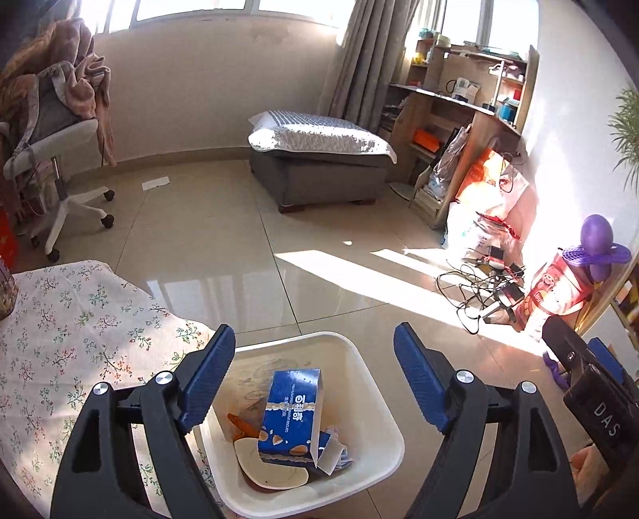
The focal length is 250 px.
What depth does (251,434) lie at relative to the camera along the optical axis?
0.364 m

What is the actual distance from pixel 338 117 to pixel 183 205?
1086 mm

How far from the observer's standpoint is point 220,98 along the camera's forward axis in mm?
1226

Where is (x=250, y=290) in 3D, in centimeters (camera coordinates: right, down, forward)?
(-19.3, 7.9, 72.2)

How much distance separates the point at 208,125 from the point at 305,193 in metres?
0.942

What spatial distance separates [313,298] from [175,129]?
4.728ft

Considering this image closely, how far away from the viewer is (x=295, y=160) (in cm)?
92.7

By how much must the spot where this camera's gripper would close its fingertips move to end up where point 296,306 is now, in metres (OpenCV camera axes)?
(-0.053, 0.087, 0.575)

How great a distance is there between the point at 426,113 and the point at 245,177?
1266 mm

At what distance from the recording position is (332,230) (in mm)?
1030

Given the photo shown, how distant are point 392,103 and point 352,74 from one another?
344 millimetres

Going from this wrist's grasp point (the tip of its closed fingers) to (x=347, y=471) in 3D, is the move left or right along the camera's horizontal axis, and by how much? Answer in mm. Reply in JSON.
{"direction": "right", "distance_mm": 54}

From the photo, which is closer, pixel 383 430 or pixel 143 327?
pixel 383 430

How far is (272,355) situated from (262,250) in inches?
23.03

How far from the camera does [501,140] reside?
905 mm

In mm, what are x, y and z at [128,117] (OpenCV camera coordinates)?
(-1220, -961, 1046)

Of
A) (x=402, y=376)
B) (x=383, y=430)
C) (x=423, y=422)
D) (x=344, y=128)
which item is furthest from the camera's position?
(x=344, y=128)

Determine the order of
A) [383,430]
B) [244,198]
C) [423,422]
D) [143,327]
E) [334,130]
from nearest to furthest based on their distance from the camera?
[383,430] → [143,327] → [423,422] → [334,130] → [244,198]

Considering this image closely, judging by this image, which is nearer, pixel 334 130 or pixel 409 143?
pixel 334 130

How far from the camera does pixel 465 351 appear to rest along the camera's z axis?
65.1cm

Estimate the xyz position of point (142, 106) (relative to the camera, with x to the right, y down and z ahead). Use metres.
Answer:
(-1.109, -1.016, 1.040)

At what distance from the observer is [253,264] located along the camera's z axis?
0.804m

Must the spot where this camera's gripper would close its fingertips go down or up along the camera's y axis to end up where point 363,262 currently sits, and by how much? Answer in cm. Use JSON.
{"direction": "up", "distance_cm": 4.4}

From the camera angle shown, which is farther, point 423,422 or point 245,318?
point 245,318

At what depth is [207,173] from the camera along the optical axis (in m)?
1.301

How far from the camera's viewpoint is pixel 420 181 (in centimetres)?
125.7

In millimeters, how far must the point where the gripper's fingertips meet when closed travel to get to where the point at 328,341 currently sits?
225
